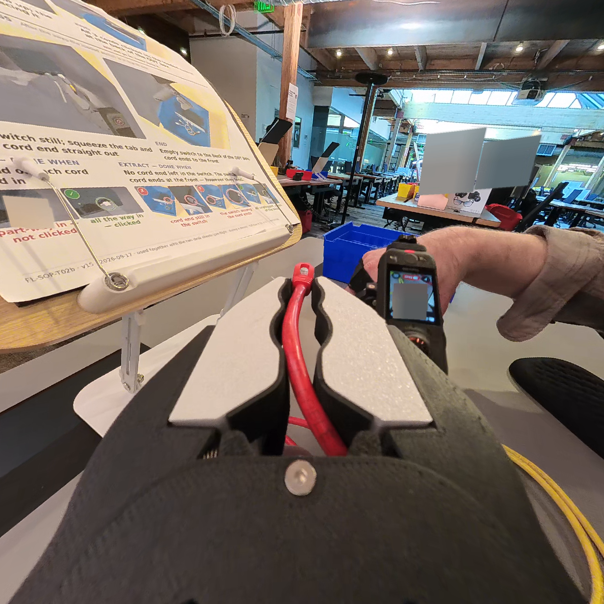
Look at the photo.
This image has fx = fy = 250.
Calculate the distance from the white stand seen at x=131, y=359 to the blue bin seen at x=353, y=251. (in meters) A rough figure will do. about 0.46m
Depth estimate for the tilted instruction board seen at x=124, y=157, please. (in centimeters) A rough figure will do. about 20cm
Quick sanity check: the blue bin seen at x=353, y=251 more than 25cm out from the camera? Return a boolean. true
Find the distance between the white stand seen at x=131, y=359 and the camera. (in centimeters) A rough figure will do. about 24cm
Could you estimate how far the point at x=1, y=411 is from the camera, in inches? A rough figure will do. about 10in
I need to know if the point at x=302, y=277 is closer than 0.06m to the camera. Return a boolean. false
